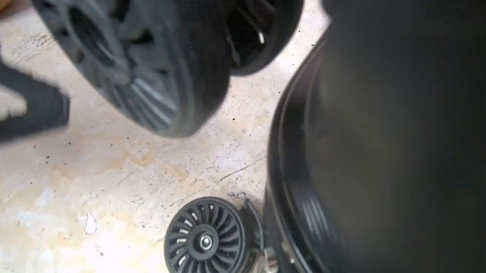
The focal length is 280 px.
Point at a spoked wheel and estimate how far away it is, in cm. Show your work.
Pixel: (207, 258)
Opposite edges: (165, 259), (245, 231)
Span in pixels = sqrt((245 - 165)^2 + (259 - 231)^2) = 85 px
True span: about 5.1 cm
Depth = focal length * true span / span in pixels = 280 * 5.1 / 85 = 16.8 cm
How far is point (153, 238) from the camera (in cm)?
21.3
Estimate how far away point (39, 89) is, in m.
0.123
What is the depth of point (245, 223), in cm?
16.8
